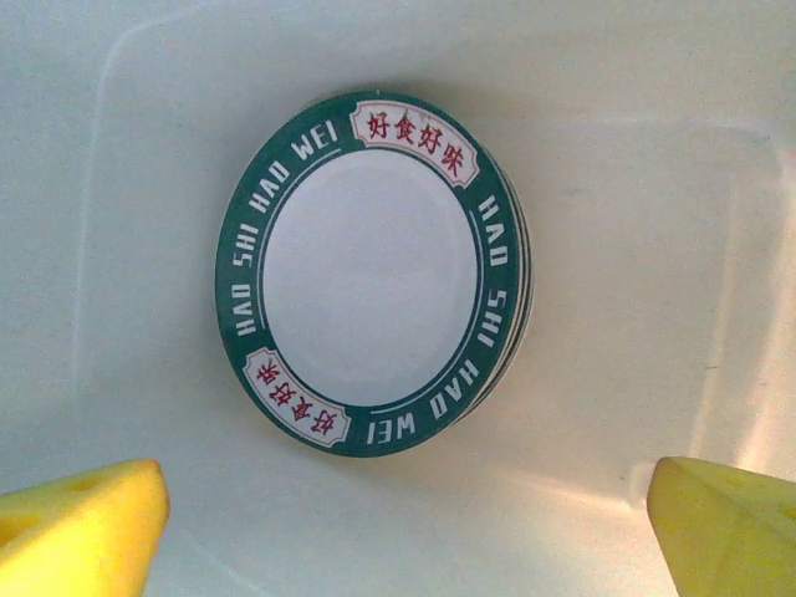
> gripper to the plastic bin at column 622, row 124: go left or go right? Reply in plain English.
My answer: right.
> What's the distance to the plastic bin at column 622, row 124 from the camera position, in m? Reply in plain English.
Maybe 0.236 m.
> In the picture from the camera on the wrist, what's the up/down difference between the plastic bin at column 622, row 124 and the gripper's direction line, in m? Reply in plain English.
About 0.046 m up.
